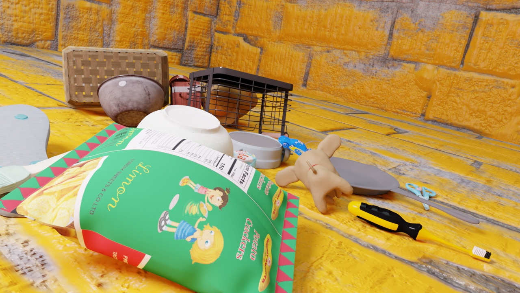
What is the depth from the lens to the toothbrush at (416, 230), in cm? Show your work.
Edges: (348, 204), (490, 261)
Real size across the line of sight ≈ 21.8 cm
Apparent size = sqrt((490 - 348)^2 + (261 - 204)^2) = 153 px
Focal length ≈ 370 px
Depth = focal length * real size / apparent size = 370 * 21.8 / 153 = 52.7 cm
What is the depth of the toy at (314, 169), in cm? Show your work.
Edges: (276, 183), (340, 137)
Real size across the line of sight ≈ 12.6 cm
Apparent size = sqrt((340 - 276)^2 + (183 - 137)^2) = 79 px
Depth = focal length * real size / apparent size = 370 * 12.6 / 79 = 59.0 cm
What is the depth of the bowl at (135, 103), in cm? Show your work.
Edges: (97, 96), (165, 96)
Real size across the line of sight ≈ 14.9 cm
Apparent size = 165 - 97 = 68 px
Depth = focal length * real size / apparent size = 370 * 14.9 / 68 = 81.1 cm
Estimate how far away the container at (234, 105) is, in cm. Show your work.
Edges: (188, 89), (287, 109)
Real size across the line of sight ≈ 23.7 cm
Apparent size = sqrt((287 - 188)^2 + (109 - 89)^2) = 101 px
Depth = focal length * real size / apparent size = 370 * 23.7 / 101 = 86.8 cm
